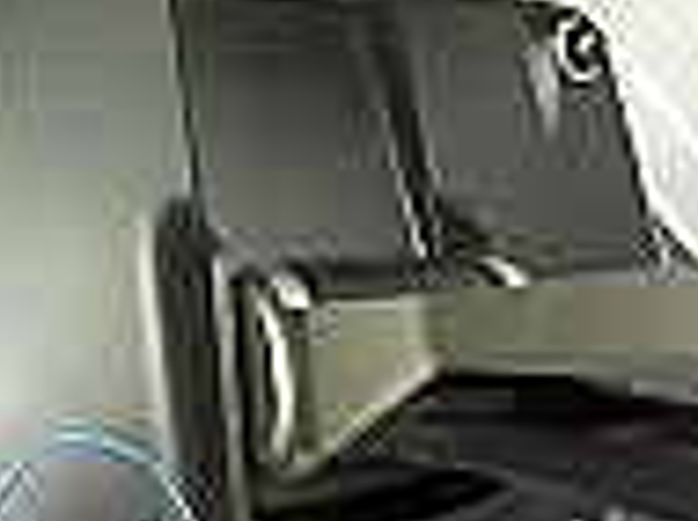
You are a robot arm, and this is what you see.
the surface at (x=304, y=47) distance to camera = 55.3 centimeters
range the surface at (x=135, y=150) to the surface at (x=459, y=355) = 26.3 centimeters
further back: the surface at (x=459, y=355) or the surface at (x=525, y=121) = The surface at (x=525, y=121)
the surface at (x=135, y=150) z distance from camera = 41.7 centimeters
